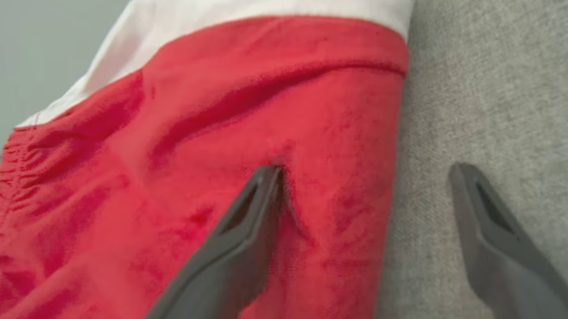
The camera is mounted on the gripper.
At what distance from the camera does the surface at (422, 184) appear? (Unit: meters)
around 0.104 meters
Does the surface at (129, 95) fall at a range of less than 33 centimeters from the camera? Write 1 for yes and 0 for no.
1
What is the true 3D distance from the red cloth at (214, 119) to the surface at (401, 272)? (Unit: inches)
around 2.4 inches
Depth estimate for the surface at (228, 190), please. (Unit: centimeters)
around 11.4 centimeters
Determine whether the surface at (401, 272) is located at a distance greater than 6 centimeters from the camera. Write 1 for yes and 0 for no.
1
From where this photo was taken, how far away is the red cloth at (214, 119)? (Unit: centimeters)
around 11.5 centimeters
